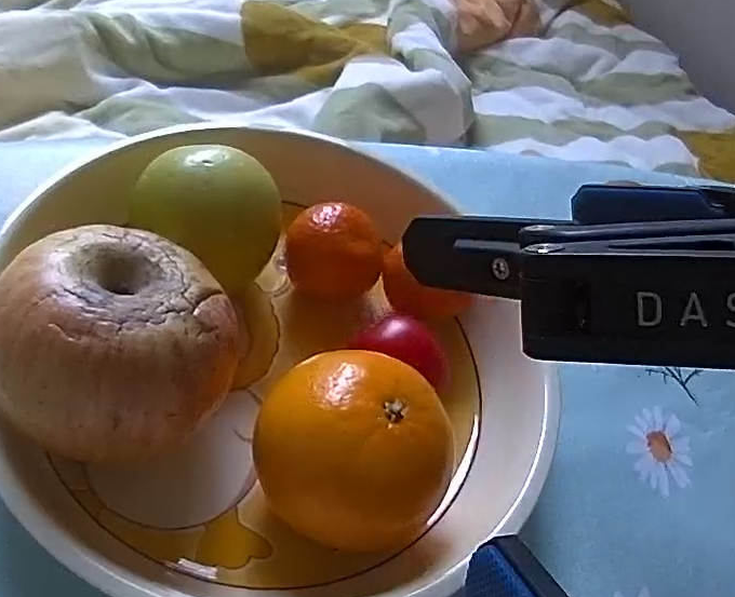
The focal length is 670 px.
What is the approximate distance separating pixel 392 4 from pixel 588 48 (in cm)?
35.7

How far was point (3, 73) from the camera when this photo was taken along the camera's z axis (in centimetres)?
54.7

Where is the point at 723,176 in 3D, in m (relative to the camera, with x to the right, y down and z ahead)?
(0.438, -0.148, 0.712)

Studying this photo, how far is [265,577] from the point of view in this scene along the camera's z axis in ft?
0.606

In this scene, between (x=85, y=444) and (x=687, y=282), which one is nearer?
(x=687, y=282)

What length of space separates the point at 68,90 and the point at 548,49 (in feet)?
2.224

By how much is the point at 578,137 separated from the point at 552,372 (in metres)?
0.600

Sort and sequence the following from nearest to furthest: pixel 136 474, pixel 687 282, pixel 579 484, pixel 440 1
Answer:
1. pixel 687 282
2. pixel 136 474
3. pixel 579 484
4. pixel 440 1

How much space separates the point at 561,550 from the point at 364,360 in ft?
0.370

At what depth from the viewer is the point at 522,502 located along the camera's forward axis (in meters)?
0.194

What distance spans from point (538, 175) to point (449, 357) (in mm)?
164

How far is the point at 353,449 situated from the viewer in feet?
0.555

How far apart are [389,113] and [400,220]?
30.0 centimetres

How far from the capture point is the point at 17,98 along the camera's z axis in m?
0.556

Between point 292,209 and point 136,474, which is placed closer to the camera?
point 136,474

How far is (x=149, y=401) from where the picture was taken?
155 millimetres

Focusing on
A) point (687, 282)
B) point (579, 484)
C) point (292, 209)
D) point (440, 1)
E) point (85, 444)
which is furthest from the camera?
point (440, 1)

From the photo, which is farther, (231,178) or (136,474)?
(231,178)

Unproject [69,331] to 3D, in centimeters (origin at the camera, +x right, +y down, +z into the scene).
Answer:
(-7.1, 0.8, 14.9)

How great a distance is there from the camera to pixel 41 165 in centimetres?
27.9

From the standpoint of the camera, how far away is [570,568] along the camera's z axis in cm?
22.4

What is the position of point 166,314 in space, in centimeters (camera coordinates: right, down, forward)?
(-5.1, 0.4, 16.4)

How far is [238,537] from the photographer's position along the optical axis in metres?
0.192
